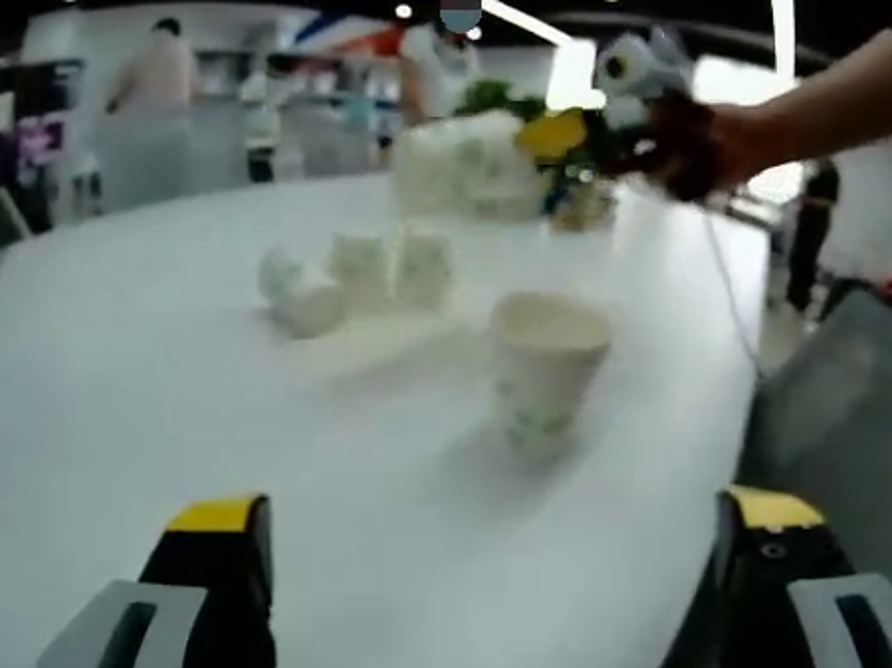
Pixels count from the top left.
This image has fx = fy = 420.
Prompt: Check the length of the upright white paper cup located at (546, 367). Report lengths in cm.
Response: 9.1 cm end to end.

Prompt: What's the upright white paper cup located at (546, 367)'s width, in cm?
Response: I'd put it at 5.7 cm.

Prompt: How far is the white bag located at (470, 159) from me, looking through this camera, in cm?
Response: Somewhere near 26.5 cm.

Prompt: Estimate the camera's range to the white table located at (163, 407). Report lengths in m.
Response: Maybe 0.248 m.

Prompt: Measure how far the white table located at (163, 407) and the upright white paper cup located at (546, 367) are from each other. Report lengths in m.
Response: Just about 0.280 m.

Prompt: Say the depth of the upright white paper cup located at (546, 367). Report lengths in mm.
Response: 226 mm, roughly.

